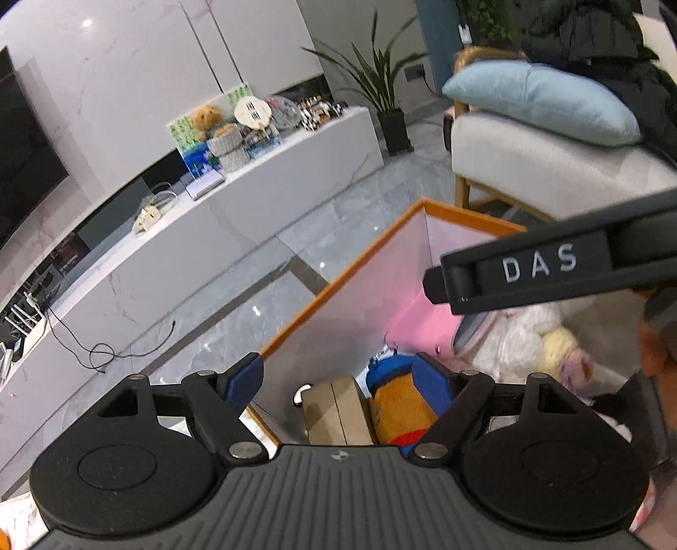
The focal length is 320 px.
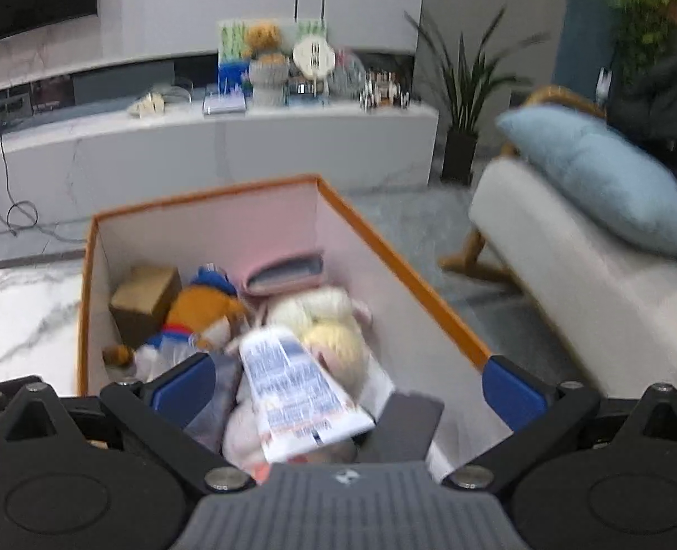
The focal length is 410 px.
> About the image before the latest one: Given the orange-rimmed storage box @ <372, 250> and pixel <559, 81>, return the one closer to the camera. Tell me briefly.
Pretty sure it's the orange-rimmed storage box @ <372, 250>.
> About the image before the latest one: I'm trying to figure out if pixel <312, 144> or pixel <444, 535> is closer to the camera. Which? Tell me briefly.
That's pixel <444, 535>.
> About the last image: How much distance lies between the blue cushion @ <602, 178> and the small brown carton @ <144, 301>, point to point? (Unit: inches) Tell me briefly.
It comes to 22.9 inches.
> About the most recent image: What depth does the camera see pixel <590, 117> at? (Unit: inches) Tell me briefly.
Depth: 29.5 inches.
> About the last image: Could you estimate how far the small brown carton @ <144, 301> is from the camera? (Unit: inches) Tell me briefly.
Depth: 12.2 inches.
